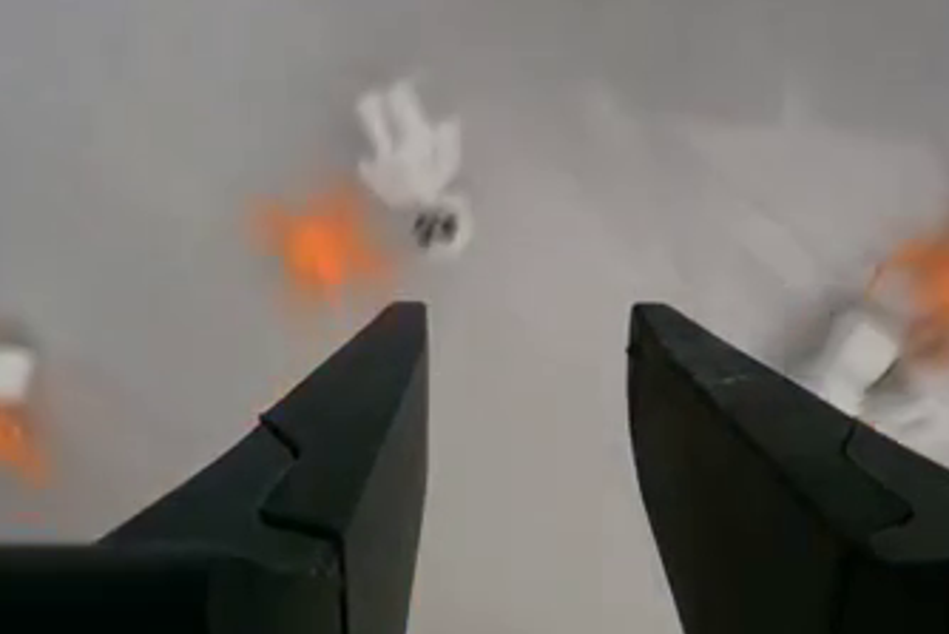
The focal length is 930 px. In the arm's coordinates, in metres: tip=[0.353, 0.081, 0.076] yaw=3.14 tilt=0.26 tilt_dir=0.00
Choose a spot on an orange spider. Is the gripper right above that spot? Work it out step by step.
Orange spider: at (316, 237)
Spot straight below the gripper: (619, 159)
Gap right in the image ~ -0.062 m
Gap up in the image ~ -0.020 m
Image right, in the arm's axes = (cos(yaw), sin(yaw)) = (cos(3.14), sin(3.14)) = (-1.000, 0.002)
Image up, in the arm's axes = (-sin(yaw), cos(yaw)) = (-0.002, -1.000)
Move = gap right * image right + gap up * image up = -0.062 * (-1.000, 0.002) + (-0.020) * (-0.002, -1.000) = (0.062, 0.020) m
New position = tip + move = (0.353, 0.081) + (0.062, 0.020) = (0.415, 0.101) m
Distance to move = sqrt(0.062**2 + 0.020**2) = 0.065 m
Lined up (within 0.02 m)? 0.065 >= 0.02, so no
